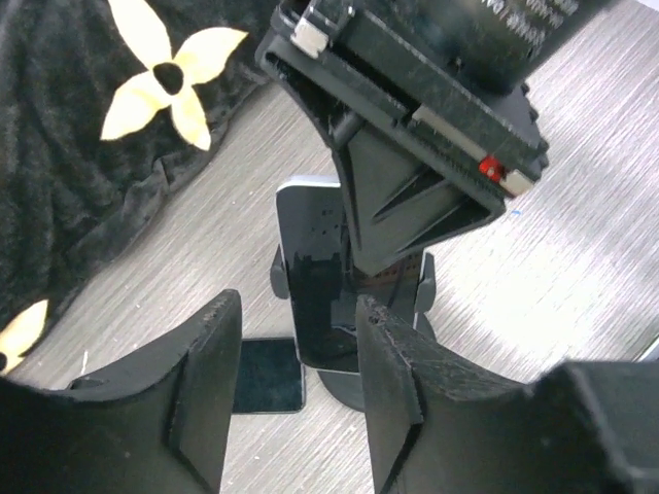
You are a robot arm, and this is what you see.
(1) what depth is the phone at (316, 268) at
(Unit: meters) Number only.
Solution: 0.231
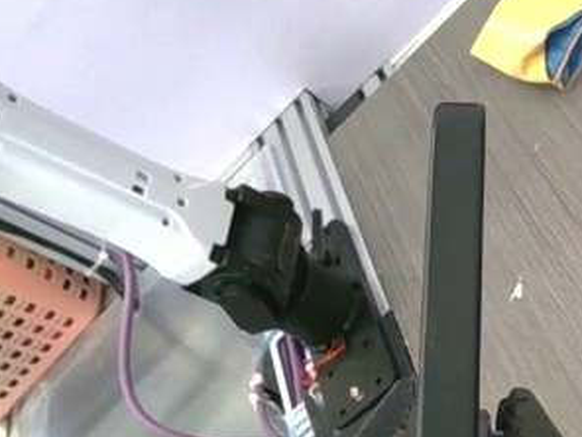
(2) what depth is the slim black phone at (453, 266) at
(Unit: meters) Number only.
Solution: 0.105
